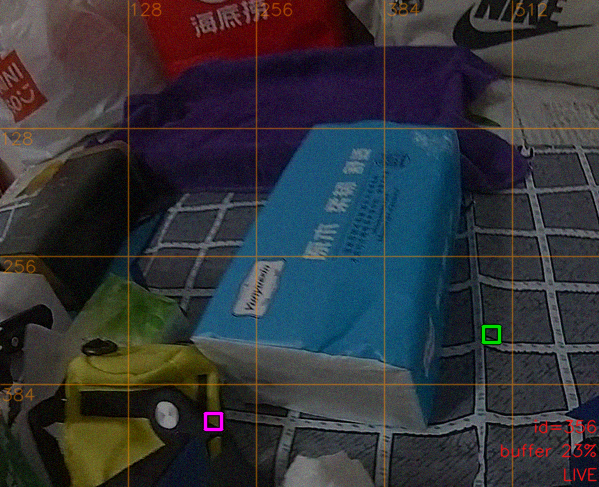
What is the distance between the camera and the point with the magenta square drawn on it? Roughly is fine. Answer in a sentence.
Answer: It's 6 inches away.
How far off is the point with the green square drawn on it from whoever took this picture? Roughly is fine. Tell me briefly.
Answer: 7 inches.
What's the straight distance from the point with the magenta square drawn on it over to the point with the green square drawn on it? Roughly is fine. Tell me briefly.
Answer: 5 inches
